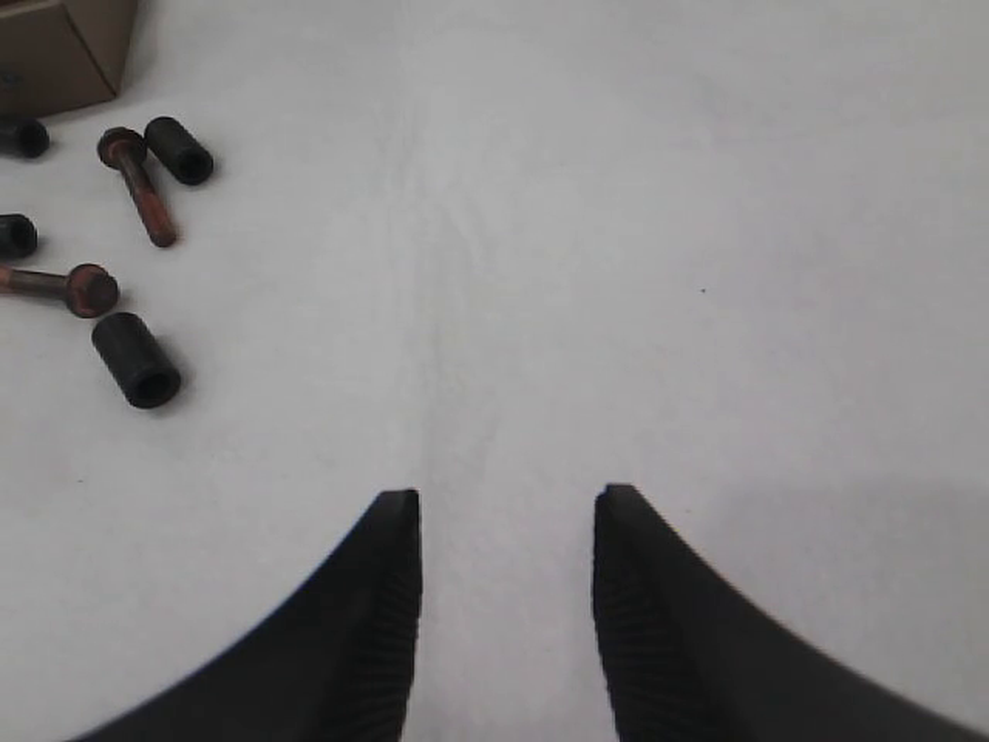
For the bolt versus the sleeve, closer to the camera is the sleeve.
Measured along its longest side, the sleeve is about 0.04 m.
The distance separating the sleeve at pixel (136, 360) and the bolt at pixel (136, 186) is roughly 0.11 m.
